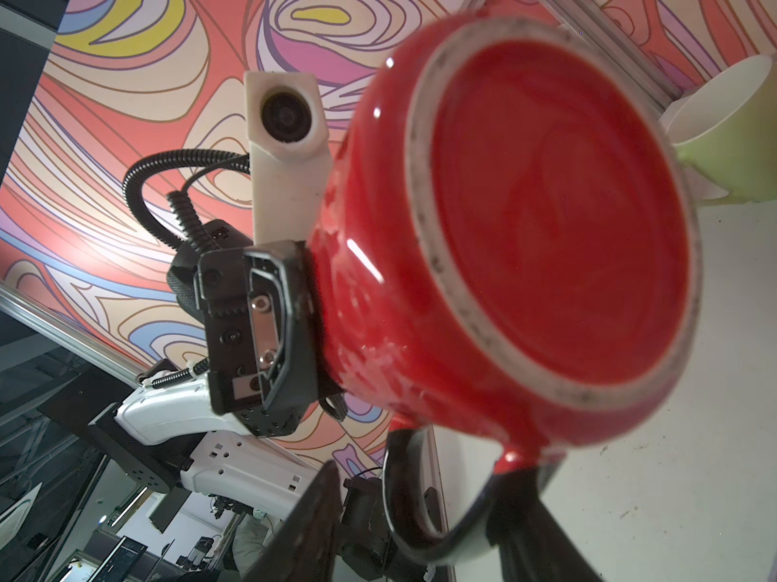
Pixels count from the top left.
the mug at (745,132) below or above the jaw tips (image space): above
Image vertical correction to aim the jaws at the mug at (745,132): up
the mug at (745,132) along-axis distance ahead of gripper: 23.8 cm
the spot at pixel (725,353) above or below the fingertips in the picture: above
